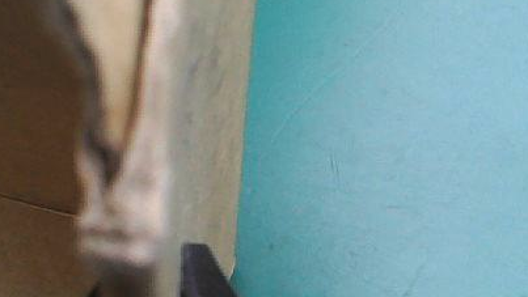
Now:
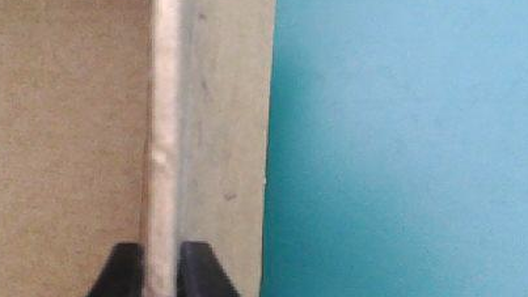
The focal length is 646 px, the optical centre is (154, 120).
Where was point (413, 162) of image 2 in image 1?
out of view
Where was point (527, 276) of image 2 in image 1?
out of view
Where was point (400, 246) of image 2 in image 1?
out of view
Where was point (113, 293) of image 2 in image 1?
on the gripper
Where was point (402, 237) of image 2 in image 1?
out of view
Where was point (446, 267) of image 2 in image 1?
out of view
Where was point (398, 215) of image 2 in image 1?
out of view
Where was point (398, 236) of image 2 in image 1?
out of view
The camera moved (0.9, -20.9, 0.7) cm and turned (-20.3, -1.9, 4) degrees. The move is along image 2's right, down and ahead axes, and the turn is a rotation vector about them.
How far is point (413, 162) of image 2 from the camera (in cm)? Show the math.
Match in image 1: out of view, so can't triangulate
Depth by eye ≈ 23.9 cm
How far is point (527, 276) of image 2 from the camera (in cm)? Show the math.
Match in image 1: out of view, so can't triangulate
Depth by eye ≈ 22.5 cm
